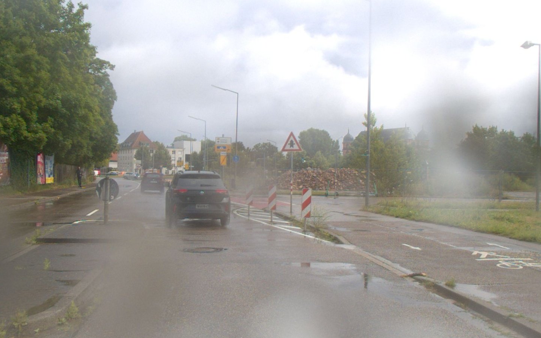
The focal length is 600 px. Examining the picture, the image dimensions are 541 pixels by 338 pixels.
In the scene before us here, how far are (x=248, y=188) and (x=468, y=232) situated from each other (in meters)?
9.59

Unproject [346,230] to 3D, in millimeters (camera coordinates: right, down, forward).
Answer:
(1989, 1529, 15856)

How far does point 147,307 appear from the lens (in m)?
6.83

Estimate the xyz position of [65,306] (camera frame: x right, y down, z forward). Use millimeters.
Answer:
(-2089, 1338, 6094)

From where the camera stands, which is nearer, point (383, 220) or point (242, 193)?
point (383, 220)

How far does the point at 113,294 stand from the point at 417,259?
565 cm

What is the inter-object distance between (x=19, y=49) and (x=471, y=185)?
110ft

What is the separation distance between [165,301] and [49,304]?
57.5 inches

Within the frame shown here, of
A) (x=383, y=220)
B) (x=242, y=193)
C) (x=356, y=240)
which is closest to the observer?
(x=356, y=240)

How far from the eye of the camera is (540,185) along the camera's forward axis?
75.5 metres

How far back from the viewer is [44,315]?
233 inches

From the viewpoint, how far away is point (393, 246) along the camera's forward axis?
41.5 feet

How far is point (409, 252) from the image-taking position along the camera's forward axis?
38.1 ft

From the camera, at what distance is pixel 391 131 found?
49.3 metres

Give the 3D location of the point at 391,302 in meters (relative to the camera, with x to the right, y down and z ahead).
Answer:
(1.40, 1.48, 7.07)

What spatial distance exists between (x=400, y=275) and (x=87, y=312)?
4.78 metres

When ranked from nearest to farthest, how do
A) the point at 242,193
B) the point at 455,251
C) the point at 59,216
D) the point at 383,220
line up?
the point at 59,216, the point at 455,251, the point at 383,220, the point at 242,193

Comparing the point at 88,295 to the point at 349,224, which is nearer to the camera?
the point at 88,295

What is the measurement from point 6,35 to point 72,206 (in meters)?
28.6

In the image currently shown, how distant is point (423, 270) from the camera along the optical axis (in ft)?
31.8

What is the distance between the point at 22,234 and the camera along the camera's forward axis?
20.2 ft

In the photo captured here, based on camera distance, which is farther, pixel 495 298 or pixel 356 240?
pixel 356 240

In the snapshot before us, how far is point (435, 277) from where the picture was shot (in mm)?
8639
